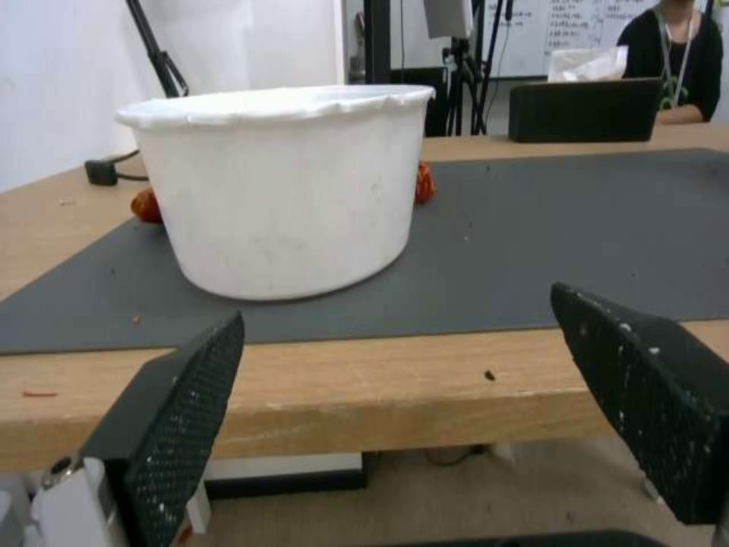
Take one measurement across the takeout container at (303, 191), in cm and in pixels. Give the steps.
Physical size ≈ 17.4 cm
Opposite edges: (158, 202), (415, 183)
Size in the image = √((415 − 158)² + (202 − 183)²) = 258 px
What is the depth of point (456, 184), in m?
0.447
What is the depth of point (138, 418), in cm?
7.4
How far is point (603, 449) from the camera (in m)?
1.138
